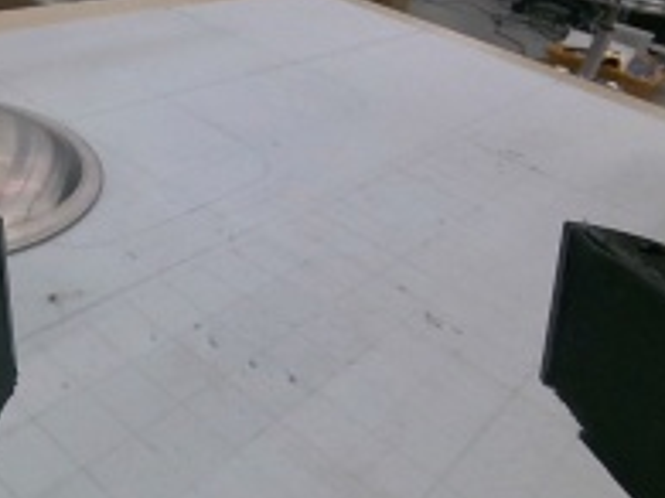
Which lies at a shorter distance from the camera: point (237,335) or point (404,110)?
Point (237,335).
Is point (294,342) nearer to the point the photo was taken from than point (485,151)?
Yes.
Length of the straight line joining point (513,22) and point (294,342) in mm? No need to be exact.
About 3544mm.
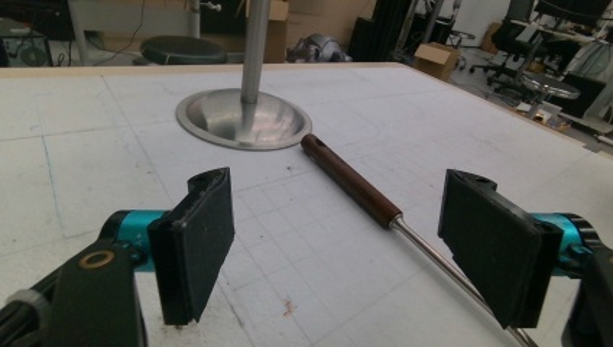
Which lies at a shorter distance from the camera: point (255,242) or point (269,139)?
Point (255,242).
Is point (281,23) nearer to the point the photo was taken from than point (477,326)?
No.
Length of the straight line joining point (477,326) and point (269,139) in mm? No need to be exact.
About 229mm.
